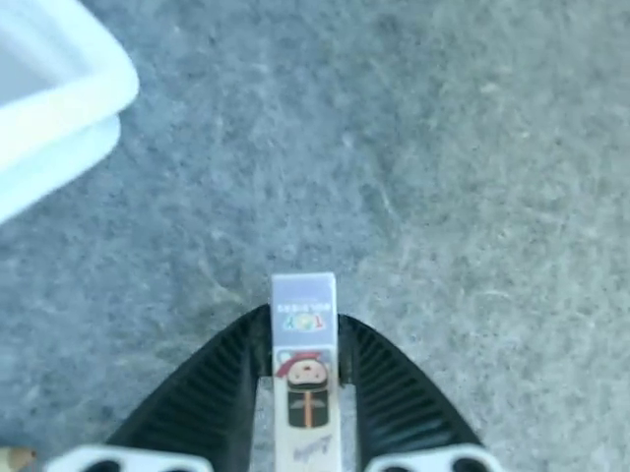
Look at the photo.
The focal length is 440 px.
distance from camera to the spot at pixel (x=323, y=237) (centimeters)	13.9
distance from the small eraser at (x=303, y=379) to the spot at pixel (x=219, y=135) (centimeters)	7.2
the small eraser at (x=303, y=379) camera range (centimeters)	11.0
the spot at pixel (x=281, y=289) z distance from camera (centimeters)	10.9
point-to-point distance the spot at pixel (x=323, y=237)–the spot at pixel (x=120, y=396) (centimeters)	7.9
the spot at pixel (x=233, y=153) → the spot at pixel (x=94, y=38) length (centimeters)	4.5
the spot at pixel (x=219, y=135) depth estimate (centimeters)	12.9
